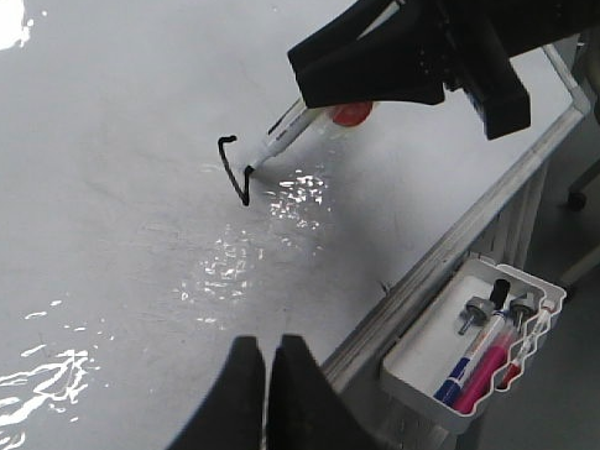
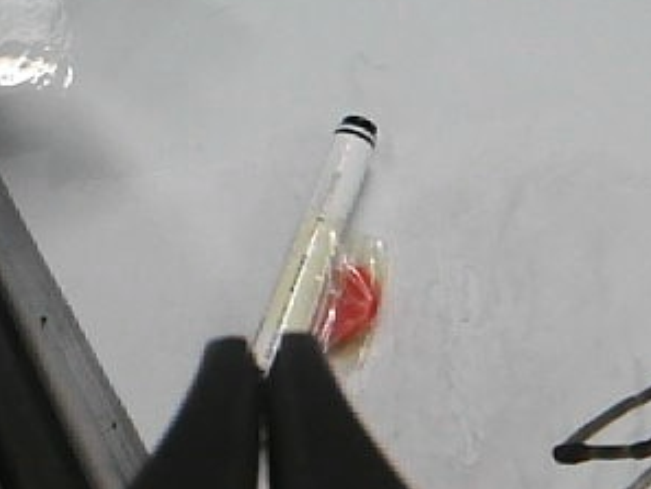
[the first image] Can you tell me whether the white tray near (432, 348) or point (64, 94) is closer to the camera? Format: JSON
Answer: {"answer": "point (64, 94)"}
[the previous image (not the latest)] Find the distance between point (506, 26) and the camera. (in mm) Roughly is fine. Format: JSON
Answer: {"answer_mm": 294}
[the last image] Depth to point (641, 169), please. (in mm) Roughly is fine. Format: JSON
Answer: {"answer_mm": 352}
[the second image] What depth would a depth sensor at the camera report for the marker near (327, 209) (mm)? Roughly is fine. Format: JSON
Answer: {"answer_mm": 396}
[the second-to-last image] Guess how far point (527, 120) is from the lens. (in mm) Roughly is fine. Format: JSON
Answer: {"answer_mm": 278}
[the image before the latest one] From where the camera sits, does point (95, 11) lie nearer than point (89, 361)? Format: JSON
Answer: {"answer": false}
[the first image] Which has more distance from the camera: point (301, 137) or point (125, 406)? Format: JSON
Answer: {"answer": "point (301, 137)"}
